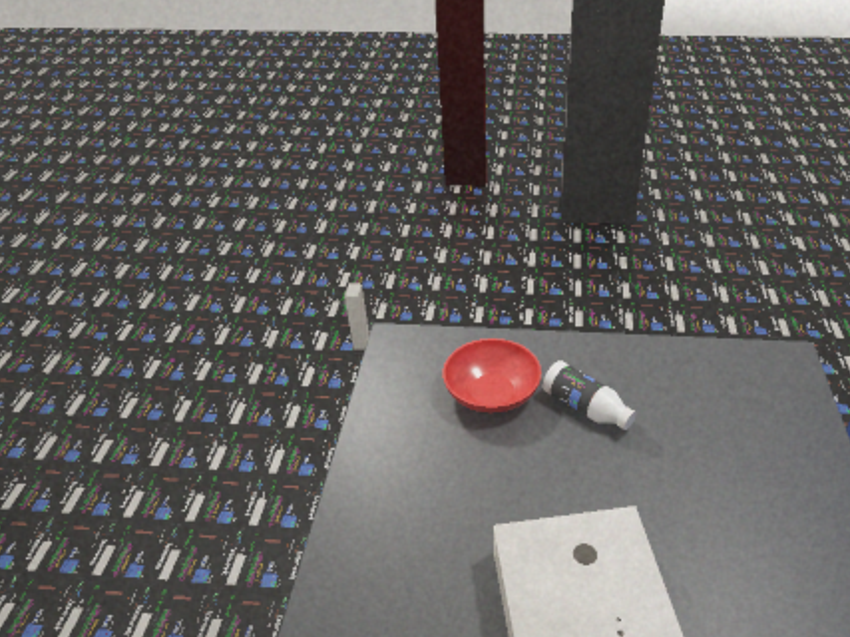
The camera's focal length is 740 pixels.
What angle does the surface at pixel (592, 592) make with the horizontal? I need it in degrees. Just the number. 0
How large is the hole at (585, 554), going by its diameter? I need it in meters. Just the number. 0.029
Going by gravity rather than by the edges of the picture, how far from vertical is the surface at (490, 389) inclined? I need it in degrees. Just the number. 90
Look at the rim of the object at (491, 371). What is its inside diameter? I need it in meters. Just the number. 0.142
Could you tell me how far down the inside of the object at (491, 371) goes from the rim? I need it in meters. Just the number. 0.039
